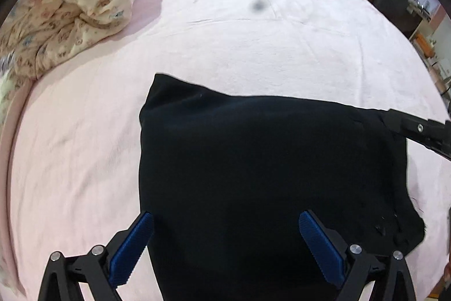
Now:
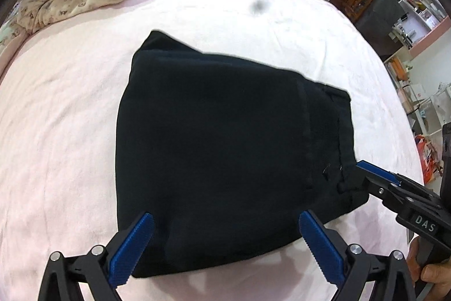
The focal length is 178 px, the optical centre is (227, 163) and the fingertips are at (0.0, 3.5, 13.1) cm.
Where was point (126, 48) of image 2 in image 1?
[135, 95]
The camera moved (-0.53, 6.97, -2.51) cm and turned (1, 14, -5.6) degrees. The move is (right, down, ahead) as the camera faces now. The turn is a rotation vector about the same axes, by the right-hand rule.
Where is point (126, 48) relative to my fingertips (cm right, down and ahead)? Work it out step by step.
Match in image 1: (135, 95)
Lens distortion: too large to triangulate
Depth ~ 19.0 cm
Right of the camera ~ -14.9 cm
Down from the camera ~ -16.9 cm
From the fingertips = (right, down, depth) - fingertips = (-14.9, -16.9, 19.0) - (0.0, 3.5, 13.1) = (-14.9, -20.4, 5.9) cm
Is that point where the fingertips would close? no
